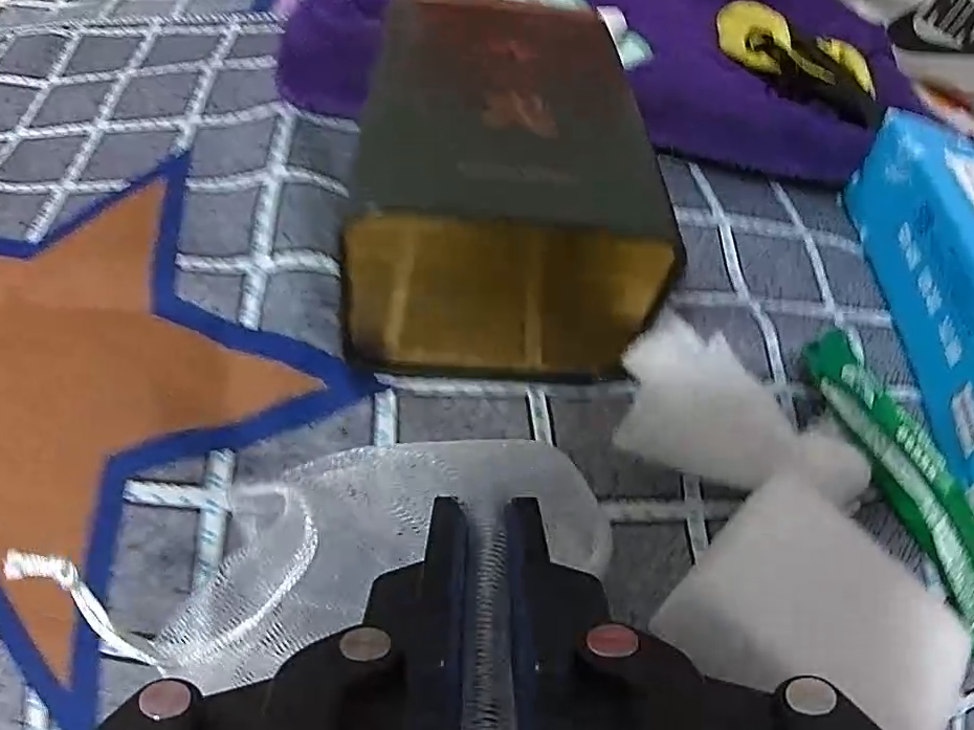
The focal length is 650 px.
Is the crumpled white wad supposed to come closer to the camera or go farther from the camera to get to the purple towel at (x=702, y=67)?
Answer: Farther
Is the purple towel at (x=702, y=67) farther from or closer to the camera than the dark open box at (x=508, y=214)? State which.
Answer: Farther
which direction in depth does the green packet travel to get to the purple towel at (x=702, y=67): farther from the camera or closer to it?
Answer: Farther
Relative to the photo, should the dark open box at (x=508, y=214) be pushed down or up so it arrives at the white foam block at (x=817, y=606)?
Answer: Down
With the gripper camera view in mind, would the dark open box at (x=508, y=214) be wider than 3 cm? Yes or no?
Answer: Yes
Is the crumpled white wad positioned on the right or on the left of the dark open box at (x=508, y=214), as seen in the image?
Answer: Right
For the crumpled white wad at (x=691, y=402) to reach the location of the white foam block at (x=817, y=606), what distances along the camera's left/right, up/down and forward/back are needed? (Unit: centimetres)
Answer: Right 2 cm; down 4 cm; back 4 cm
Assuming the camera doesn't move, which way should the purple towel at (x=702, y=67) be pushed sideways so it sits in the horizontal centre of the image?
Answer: Left
